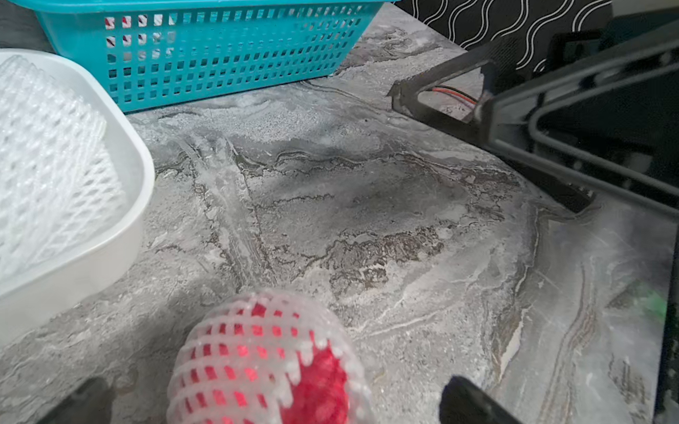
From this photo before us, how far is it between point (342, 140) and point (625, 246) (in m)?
0.31

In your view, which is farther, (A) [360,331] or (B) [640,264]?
(B) [640,264]

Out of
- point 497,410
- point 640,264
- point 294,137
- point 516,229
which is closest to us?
point 497,410

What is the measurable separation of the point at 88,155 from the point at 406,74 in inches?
16.51

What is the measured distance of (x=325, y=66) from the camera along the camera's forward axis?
39.5 cm

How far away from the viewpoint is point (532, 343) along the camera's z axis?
11.40 inches

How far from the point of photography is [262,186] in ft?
0.93

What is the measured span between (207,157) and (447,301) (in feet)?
0.73

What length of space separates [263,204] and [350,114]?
16.9 centimetres

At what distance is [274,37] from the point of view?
0.987 feet

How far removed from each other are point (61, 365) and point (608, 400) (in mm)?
360

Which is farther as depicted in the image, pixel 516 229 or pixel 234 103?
pixel 516 229

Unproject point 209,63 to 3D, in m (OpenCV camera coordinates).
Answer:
(-0.113, -0.120, 0.278)

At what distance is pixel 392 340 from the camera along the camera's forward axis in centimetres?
24.5

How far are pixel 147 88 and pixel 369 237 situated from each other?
21.7cm

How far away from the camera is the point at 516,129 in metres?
0.13

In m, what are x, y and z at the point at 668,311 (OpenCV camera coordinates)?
(0.291, 0.085, 0.372)

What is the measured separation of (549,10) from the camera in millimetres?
575

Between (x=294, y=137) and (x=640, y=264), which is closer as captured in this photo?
(x=294, y=137)

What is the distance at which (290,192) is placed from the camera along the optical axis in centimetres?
29.0

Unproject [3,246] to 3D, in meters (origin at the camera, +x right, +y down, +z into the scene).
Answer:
(-0.162, 0.016, 0.140)

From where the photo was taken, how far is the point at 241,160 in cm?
29.1

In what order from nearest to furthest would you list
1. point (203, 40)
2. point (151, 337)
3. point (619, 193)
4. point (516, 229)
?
point (619, 193), point (151, 337), point (203, 40), point (516, 229)
